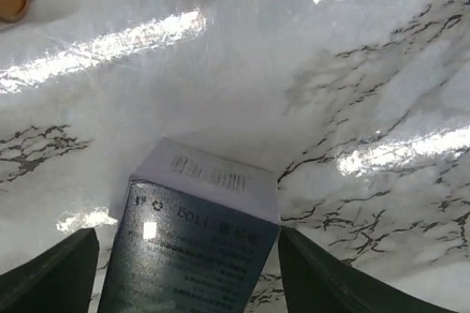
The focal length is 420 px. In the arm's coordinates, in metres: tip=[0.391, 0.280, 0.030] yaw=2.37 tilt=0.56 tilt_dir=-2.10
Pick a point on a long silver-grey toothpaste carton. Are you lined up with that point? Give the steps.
Long silver-grey toothpaste carton: pixel (199, 227)
Spot straight below the gripper: (186, 240)
Error right in the image ~ 0.009 m
Error up in the image ~ 0.018 m
Image right, in the arm's axes = (cos(yaw), sin(yaw)) = (cos(2.37), sin(2.37)) = (-0.717, 0.697)
Image up, in the arm's axes = (-sin(yaw), cos(yaw)) = (-0.697, -0.717)
Move = error right * image right + error up * image up = 0.009 * (-0.717, 0.697) + 0.018 * (-0.697, -0.717) = (-0.019, -0.007) m
New position = tip + move = (0.391, 0.280) + (-0.019, -0.007) = (0.372, 0.273) m
Length of the move = sqrt((-0.019)**2 + (-0.007)**2) = 0.02025 m
Lined up (within 0.02 m)? 0.02025 >= 0.02, so no
